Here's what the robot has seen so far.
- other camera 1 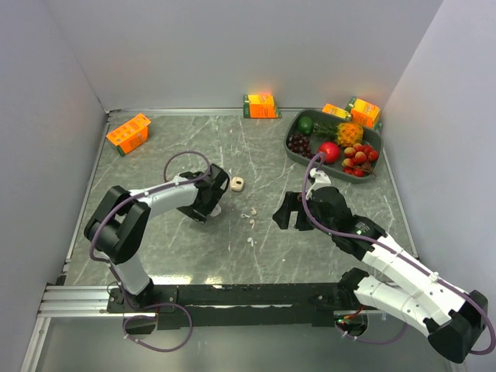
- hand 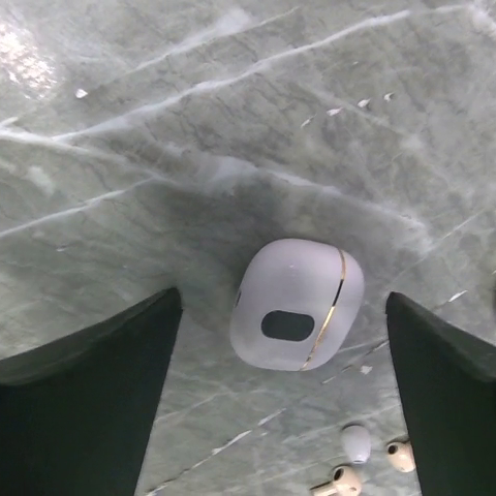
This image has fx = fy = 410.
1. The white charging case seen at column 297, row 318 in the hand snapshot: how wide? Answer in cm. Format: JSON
{"estimate_cm": 4.4}
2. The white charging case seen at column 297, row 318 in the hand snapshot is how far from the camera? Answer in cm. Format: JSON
{"estimate_cm": 14.0}
